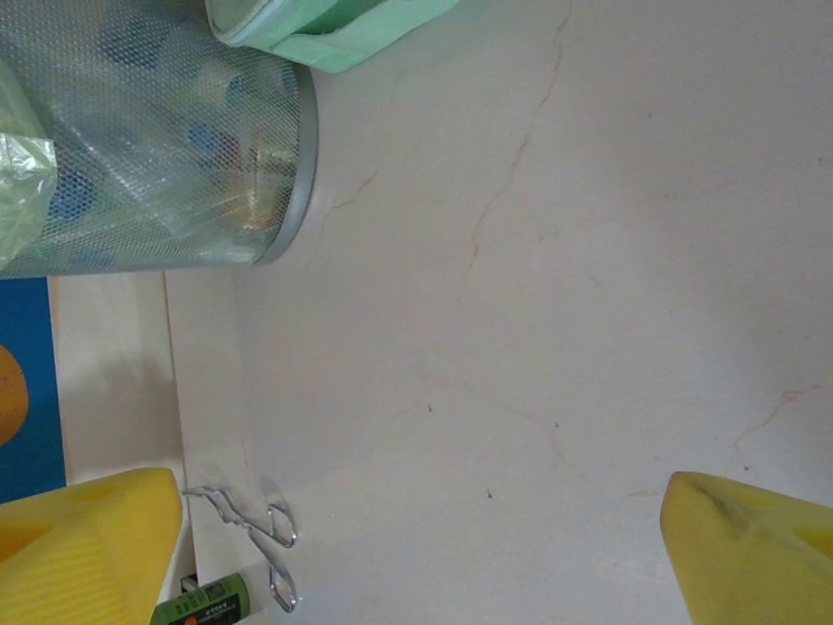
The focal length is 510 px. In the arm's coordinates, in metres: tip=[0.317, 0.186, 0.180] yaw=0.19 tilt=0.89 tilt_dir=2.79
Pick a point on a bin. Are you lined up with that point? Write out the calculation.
Bin: at (169, 156)
Where the gripper would land if lowered straight down: (716, 380)
Offset right in the picture ~ -0.284 m
Offset up in the picture ~ 0.120 m
Picture right, in the arm's axes = (cos(yaw), sin(yaw)) = (cos(0.19), sin(0.19)) = (0.982, 0.189)
Picture up, in the arm's axes = (-sin(yaw), cos(yaw)) = (-0.189, 0.982)
Move = offset right * picture right + offset up * picture up = -0.284 * (0.982, 0.189) + 0.120 * (-0.189, 0.982) = (-0.302, 0.064) m
Target = tip + move = (0.317, 0.186) + (-0.302, 0.064) = (0.015, 0.250) m
Length of the move = sqrt((-0.302)**2 + 0.064**2) = 0.309 m
Lined up (within 0.02 m)? 0.309 >= 0.02, so no
